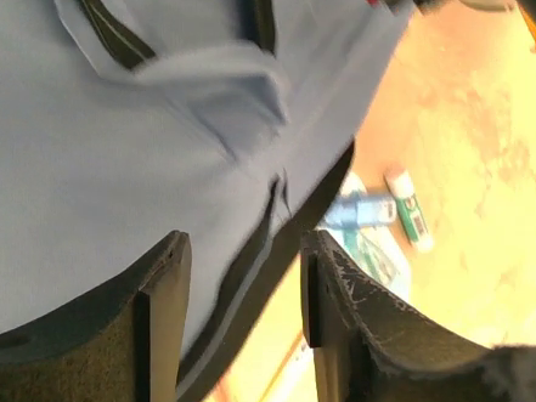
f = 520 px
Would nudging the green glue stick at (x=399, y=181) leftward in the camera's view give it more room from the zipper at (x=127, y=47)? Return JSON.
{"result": "no"}
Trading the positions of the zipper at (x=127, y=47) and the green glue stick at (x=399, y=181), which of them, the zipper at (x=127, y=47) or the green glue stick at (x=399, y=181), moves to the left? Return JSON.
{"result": "the green glue stick"}
